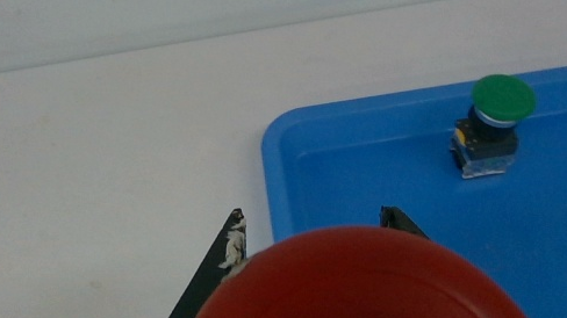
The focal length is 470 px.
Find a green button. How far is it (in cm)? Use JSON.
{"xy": [502, 98], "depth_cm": 29.9}
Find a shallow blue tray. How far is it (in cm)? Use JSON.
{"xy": [548, 225], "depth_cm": 32.1}
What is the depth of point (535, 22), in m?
0.463
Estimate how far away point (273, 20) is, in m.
0.510
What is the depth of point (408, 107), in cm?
36.4
